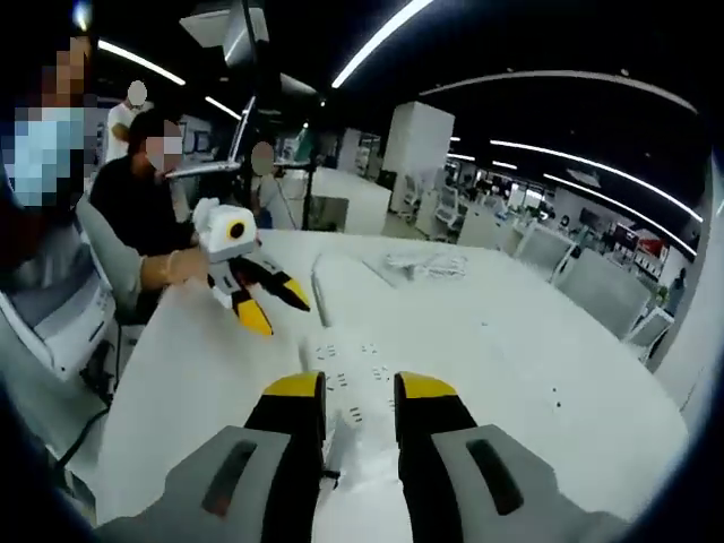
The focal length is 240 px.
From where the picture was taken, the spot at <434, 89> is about 318.4 cm away.
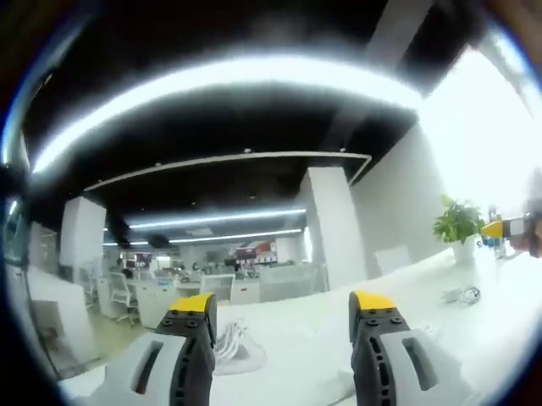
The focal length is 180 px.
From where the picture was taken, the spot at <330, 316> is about 51.5 cm away.
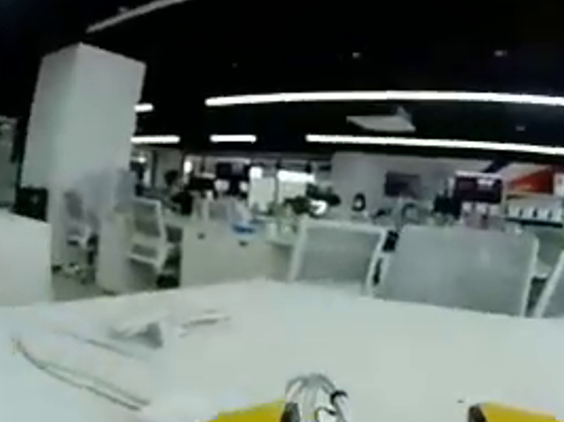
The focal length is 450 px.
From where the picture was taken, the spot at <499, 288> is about 107.7 cm away.
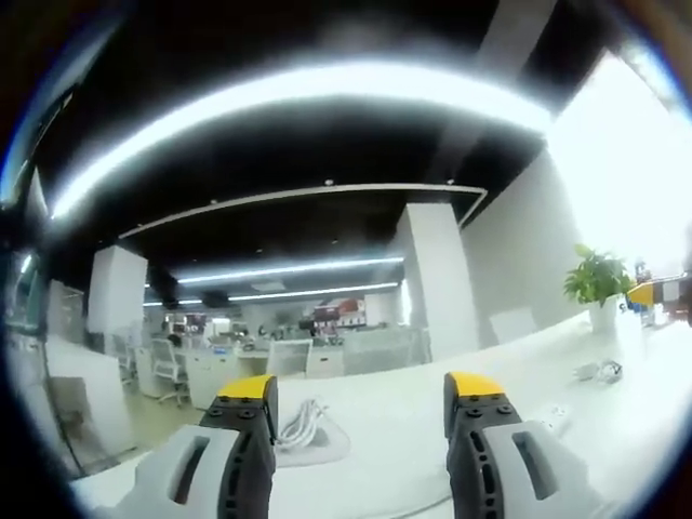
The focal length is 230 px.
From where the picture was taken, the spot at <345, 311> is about 490.3 cm away.
